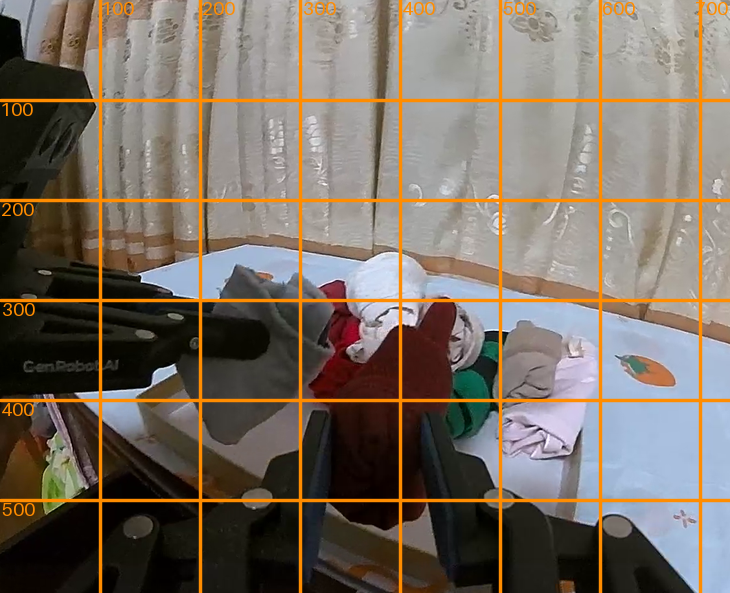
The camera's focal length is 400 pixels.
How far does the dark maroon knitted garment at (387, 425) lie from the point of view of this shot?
11.1 centimeters
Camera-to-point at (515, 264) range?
64.1 centimeters
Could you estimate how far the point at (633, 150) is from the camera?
47.3 centimeters
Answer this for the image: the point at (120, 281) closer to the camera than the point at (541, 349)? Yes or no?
yes
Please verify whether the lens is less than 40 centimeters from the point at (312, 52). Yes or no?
no
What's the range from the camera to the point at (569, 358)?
30.3 centimeters
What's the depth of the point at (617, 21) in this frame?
40.0 centimeters
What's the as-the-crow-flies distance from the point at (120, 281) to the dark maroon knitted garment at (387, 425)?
14.1 centimeters
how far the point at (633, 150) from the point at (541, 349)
42.0 centimeters
